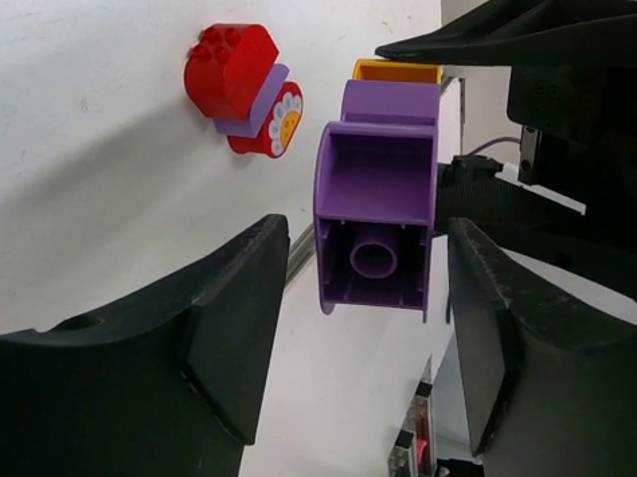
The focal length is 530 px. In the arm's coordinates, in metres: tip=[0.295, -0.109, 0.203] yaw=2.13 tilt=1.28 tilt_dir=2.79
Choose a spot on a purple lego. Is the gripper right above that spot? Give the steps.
Purple lego: pixel (375, 176)
Spot straight below the gripper: (366, 228)
Offset right in the image ≈ 0.005 m
Offset up in the image ≈ 0.014 m
Image right, in the arm's axes = (cos(yaw), sin(yaw)) = (cos(2.13), sin(2.13)) = (-0.531, 0.848)
Image up, in the arm's axes = (-sin(yaw), cos(yaw)) = (-0.848, -0.531)
Move = offset right × image right + offset up × image up = 0.005 × (-0.531, 0.848) + 0.014 × (-0.848, -0.531) = (-0.015, -0.003) m
New position = tip + move = (0.295, -0.109) + (-0.015, -0.003) = (0.280, -0.112) m
Length of the move = √((-0.015)² + (-0.003)²) = 0.015 m
Lined up (within 0.02 m)? 0.015 < 0.02, so yes
